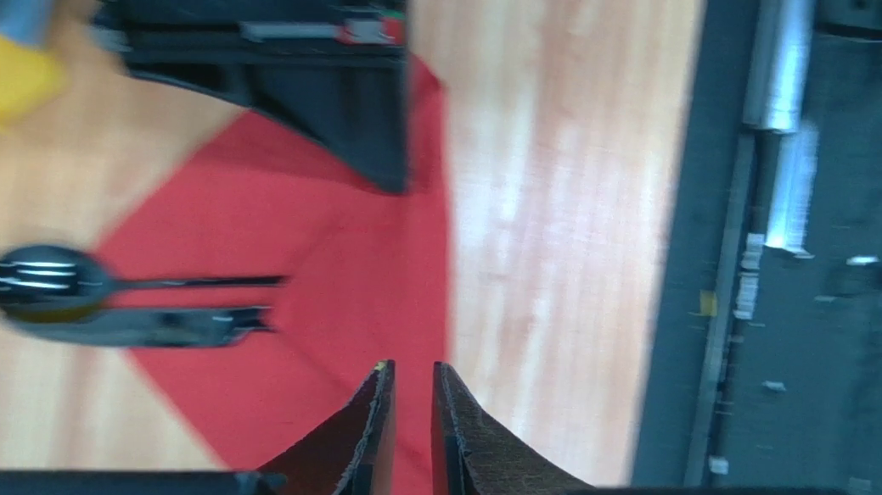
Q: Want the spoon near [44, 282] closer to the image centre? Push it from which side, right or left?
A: left
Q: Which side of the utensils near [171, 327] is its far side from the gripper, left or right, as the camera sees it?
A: left
